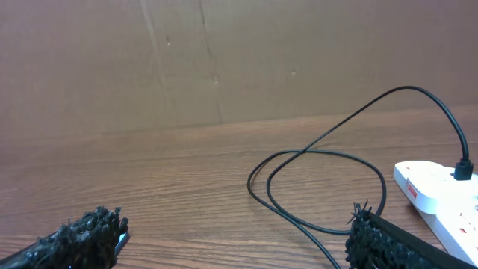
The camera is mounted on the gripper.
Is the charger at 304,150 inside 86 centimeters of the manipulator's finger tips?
yes
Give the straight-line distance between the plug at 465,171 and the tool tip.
About 29.4 centimeters.
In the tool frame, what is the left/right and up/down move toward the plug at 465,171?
In the gripper's frame, pointing the fingers straight at the plug at 465,171 calls for a shift of 24.4 centimeters right and 7.3 centimeters down.
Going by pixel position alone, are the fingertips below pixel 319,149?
Yes.
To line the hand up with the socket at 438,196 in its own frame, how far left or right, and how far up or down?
The gripper should go 21.4 centimeters right and 9.6 centimeters down.
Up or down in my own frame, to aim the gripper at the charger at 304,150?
Move the gripper down.
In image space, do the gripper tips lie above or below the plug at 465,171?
The gripper tips appear below the plug at 465,171 in the photo.
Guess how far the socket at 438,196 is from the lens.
25.6 centimeters from the camera.
